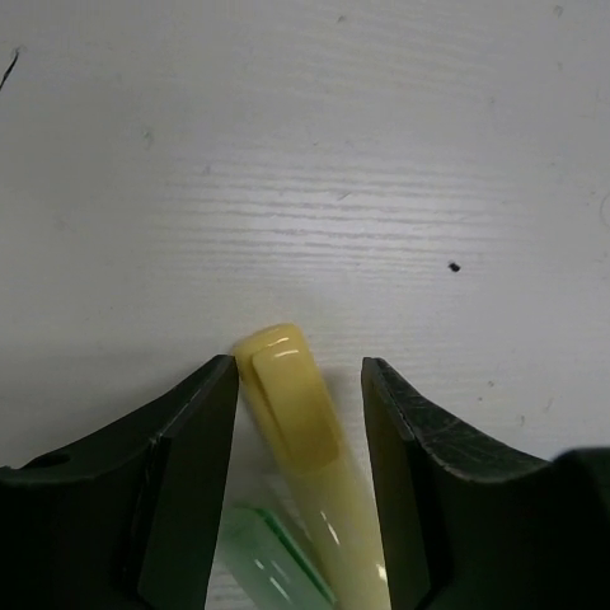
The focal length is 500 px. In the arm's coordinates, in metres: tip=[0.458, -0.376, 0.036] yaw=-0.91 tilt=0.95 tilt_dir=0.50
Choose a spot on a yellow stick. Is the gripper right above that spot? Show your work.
Yellow stick: at (295, 421)
Going straight down, the gripper lands at: (293, 364)
Offset right in the image ≈ 0.001 m
Offset up in the image ≈ -0.017 m
Image right, in the arm's axes = (cos(yaw), sin(yaw)) = (cos(-0.91), sin(-0.91)) = (0.614, -0.790)
Image up, in the arm's axes = (-sin(yaw), cos(yaw)) = (0.790, 0.614)
Move = offset right · image right + offset up · image up = 0.001 · (0.614, -0.790) + (-0.017) · (0.790, 0.614) = (-0.013, -0.011) m
New position = tip + move = (0.458, -0.376) + (-0.013, -0.011) = (0.445, -0.387) m
Length of the move = √((-0.013)² + (-0.011)²) = 0.017 m
Lined up (within 0.02 m)? 0.017 < 0.02, so yes
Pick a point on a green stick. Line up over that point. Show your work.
Green stick: at (277, 573)
Going straight down, the gripper lands at: (293, 364)
Offset right in the image ≈ -0.004 m
Offset up in the image ≈ -0.068 m
Image right, in the arm's axes = (cos(yaw), sin(yaw)) = (cos(-0.91), sin(-0.91)) = (0.614, -0.790)
Image up, in the arm's axes = (-sin(yaw), cos(yaw)) = (0.790, 0.614)
Move = offset right · image right + offset up · image up = -0.004 · (0.614, -0.790) + (-0.068) · (0.790, 0.614) = (-0.056, -0.039) m
New position = tip + move = (0.458, -0.376) + (-0.056, -0.039) = (0.402, -0.415) m
Length of the move = √((-0.056)² + (-0.039)²) = 0.068 m
Lined up before moving (within 0.02 m)? 0.068 ≥ 0.02, so no
